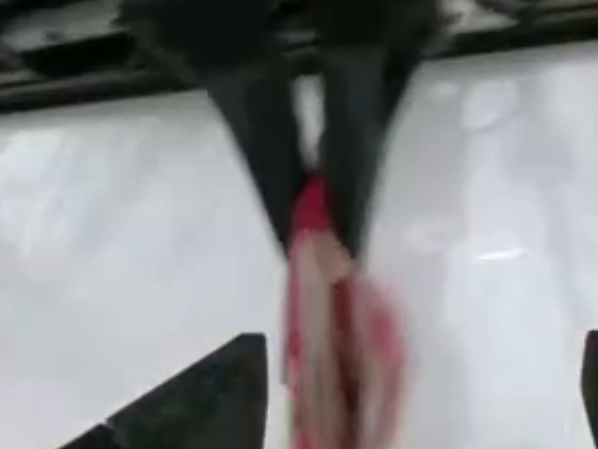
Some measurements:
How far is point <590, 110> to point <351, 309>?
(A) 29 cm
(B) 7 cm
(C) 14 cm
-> A
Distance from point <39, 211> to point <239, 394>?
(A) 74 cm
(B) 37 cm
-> B
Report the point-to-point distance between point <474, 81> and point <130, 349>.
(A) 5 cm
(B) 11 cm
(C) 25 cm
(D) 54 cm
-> C
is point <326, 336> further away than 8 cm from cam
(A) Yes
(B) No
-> A
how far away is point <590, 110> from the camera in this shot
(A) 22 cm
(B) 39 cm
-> B
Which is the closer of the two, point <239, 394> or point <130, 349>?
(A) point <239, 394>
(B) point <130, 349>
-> A
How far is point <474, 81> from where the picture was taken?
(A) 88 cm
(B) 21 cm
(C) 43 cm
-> C
